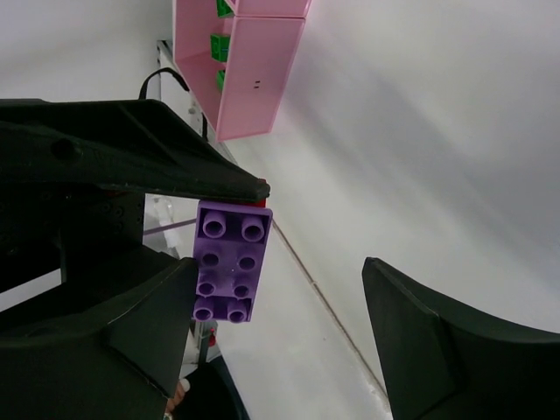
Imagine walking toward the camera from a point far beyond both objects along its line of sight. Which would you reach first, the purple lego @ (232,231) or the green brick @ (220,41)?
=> the green brick
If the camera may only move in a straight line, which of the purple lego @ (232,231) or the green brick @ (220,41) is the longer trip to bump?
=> the green brick
